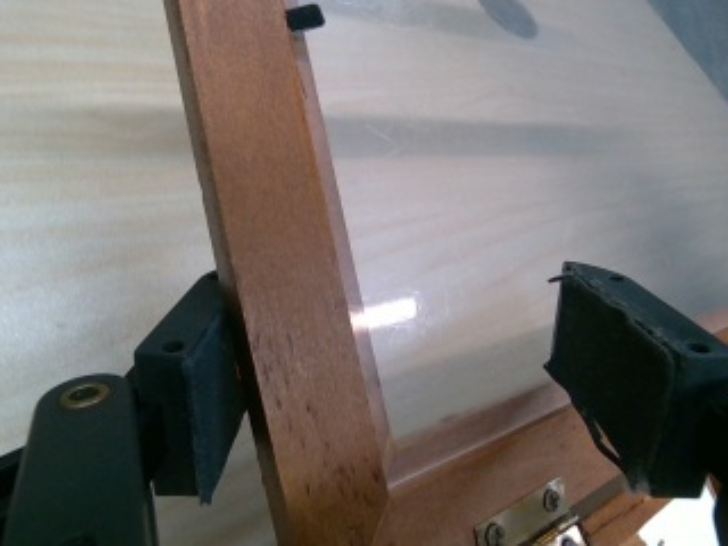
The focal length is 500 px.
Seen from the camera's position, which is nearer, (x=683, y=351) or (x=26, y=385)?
(x=683, y=351)

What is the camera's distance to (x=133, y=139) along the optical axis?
15.0 cm

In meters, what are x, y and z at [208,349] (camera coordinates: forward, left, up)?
(0.069, 0.022, -0.011)

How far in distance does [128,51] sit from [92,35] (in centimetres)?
1.1

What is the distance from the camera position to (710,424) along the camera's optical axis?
68 millimetres

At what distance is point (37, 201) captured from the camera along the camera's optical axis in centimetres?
12.9

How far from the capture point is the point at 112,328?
12.3 cm

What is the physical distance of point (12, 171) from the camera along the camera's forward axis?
13.0 centimetres

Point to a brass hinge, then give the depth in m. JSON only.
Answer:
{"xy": [524, 517], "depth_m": 0.078}

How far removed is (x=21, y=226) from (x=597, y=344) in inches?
5.31

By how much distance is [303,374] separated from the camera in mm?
72

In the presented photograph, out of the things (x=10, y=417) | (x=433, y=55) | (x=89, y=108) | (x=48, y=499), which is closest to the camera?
(x=48, y=499)

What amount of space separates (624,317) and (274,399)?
0.055 m

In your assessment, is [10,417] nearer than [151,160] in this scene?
Yes

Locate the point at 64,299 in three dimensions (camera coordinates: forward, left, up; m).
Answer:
(0.121, 0.073, -0.006)

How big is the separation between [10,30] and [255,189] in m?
0.132

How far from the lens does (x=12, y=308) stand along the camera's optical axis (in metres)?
0.115

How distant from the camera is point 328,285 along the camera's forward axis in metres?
0.077
